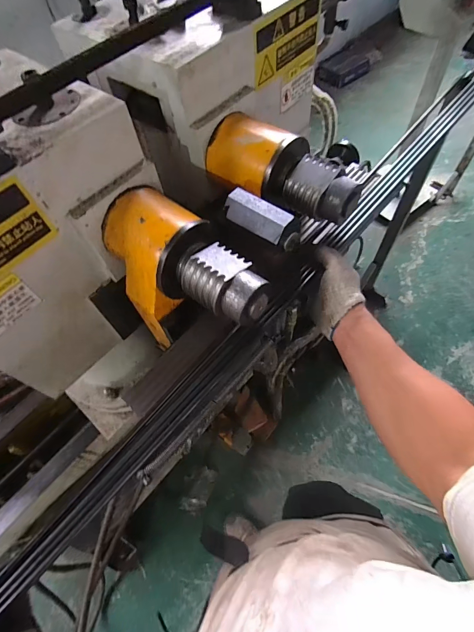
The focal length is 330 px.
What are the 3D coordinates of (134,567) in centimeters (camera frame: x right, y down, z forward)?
(-38.7, 94.9, 124.6)

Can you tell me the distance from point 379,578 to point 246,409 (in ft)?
3.917

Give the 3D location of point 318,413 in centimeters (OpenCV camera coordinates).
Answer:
(36.1, 43.7, 149.0)

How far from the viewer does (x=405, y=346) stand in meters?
1.647

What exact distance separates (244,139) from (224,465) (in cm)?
126.9

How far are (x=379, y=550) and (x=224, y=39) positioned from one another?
29.95 inches

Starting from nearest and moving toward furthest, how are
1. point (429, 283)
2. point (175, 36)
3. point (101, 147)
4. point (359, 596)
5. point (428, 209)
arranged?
point (359, 596) < point (101, 147) < point (175, 36) < point (429, 283) < point (428, 209)

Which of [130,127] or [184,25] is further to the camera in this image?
[184,25]

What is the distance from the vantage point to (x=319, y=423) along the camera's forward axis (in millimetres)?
1475

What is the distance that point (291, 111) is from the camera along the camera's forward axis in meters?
0.746

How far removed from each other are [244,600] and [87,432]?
2.447ft

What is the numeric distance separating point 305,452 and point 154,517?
672 mm

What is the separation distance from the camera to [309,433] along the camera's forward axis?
1455mm

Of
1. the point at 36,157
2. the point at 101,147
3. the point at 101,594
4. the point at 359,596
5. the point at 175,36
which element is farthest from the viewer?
the point at 101,594

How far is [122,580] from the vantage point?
123.8cm

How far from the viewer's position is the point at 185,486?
53.76 inches

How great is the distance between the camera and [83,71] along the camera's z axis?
440 mm

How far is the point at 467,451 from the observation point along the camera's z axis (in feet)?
1.154

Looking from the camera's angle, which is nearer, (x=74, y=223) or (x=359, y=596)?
(x=359, y=596)

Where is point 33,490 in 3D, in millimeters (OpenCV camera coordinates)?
(-539, 461, 869)

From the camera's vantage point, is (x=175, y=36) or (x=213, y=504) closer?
(x=175, y=36)

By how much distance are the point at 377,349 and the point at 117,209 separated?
418 mm

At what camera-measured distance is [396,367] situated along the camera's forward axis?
43.1cm
